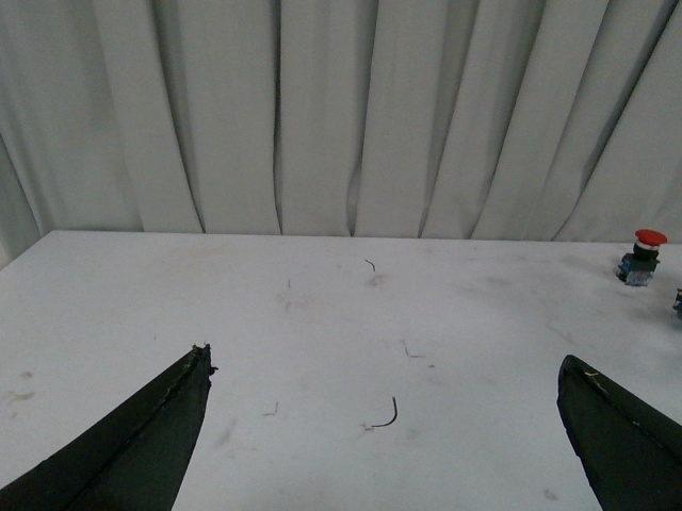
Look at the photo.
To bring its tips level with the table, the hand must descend 258 millimeters.
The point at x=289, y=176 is 110 millimeters above the table.
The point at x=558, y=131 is 193 millimeters above the table.
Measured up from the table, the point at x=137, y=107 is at 206 millimeters.
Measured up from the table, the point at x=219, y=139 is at 164 millimeters.
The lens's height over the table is 328 millimeters.
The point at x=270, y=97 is 223 millimeters above the table.
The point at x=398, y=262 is 0 millimeters above the table.
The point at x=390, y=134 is 180 millimeters above the table.
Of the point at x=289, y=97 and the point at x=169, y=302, the point at x=289, y=97 is higher.
